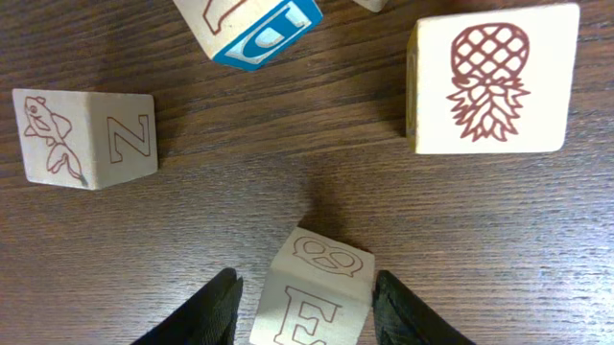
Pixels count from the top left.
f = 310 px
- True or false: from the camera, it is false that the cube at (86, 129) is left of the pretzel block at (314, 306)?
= false
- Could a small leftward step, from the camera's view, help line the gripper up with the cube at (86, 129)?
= yes
